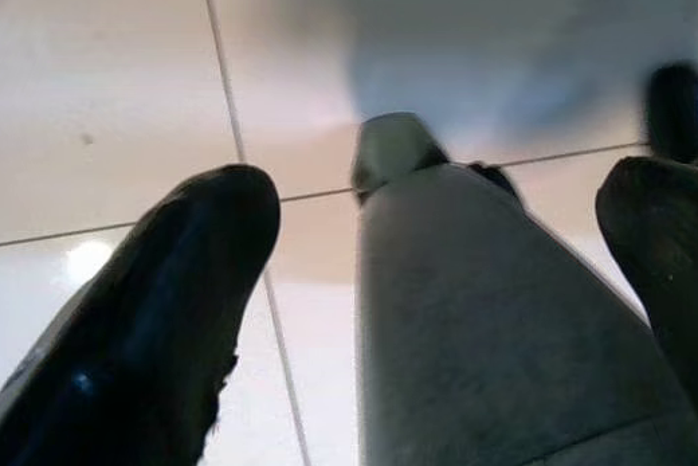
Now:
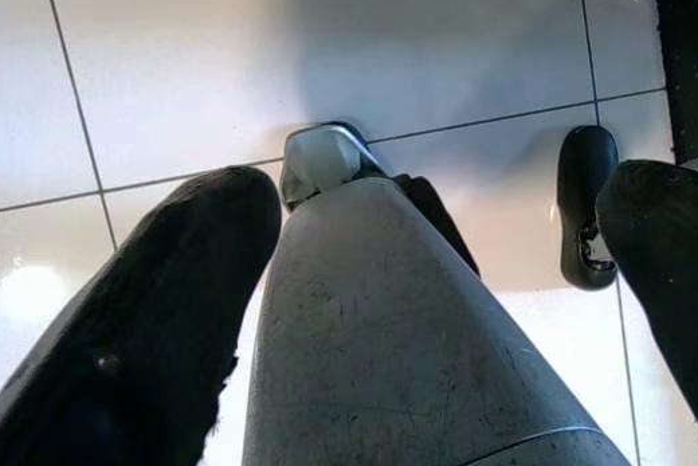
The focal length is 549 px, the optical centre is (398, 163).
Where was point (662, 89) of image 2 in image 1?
hidden
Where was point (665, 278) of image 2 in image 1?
on the gripper
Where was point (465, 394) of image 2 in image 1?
moved
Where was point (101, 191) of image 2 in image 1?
hidden
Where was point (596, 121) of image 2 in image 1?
hidden
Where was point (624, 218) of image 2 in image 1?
on the gripper
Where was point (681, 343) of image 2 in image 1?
on the gripper
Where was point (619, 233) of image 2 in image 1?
on the gripper
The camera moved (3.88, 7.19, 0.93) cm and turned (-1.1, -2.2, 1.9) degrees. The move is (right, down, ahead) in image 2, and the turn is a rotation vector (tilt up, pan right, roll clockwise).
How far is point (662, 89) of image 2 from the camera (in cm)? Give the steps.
Match in image 1: hidden, so can't triangulate
Estimated depth: about 64.8 cm
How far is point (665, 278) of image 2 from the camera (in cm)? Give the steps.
Match in image 1: it moves with the camera, so can't triangulate
Estimated depth: about 8.4 cm
